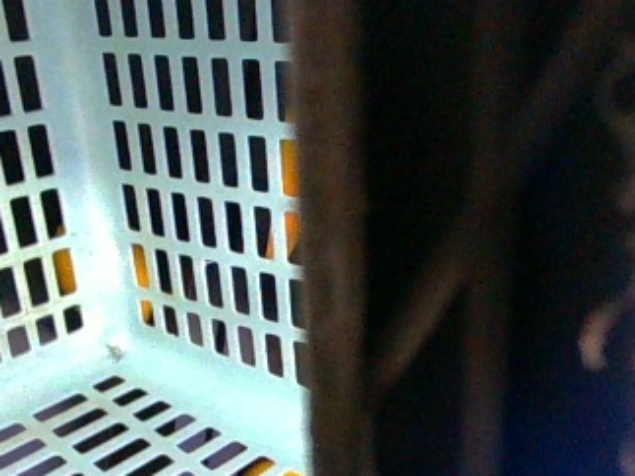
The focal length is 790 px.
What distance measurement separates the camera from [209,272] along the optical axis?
12.82 inches

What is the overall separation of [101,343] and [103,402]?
0.033 meters

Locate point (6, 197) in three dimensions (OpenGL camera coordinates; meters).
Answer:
(-0.125, 0.016, -0.327)

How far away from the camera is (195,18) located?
0.286m

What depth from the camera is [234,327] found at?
32.4 centimetres

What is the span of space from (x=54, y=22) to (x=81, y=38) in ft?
0.037

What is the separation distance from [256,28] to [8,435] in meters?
0.198

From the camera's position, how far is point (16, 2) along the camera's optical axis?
31.2 cm

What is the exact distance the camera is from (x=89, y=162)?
0.338 m

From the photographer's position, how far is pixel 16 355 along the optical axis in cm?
34.1

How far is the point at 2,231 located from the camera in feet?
1.097

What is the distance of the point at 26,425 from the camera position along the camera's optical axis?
329 millimetres

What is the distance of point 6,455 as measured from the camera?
318mm

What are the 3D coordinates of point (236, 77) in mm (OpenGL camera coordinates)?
(-28, 55, -283)

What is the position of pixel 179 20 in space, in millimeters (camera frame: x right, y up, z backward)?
(-48, 76, -290)

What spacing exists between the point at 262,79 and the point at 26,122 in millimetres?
112
